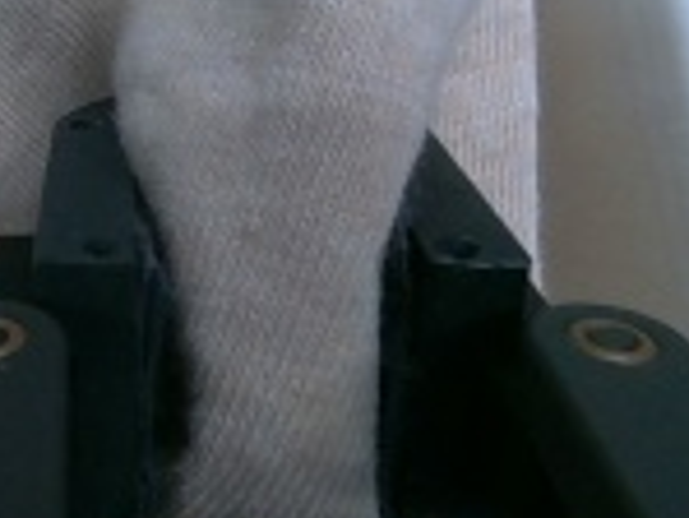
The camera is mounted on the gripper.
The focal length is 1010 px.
depth margin the beige knitted sock located at x=238, y=53 over point x=11, y=432 (m) ... 0.021
point x=39, y=6 behind point x=2, y=441 (depth) (m) ... 0.033
point x=316, y=284 distance to camera (m) ... 0.084
point x=224, y=395 observed depth (m) ... 0.085
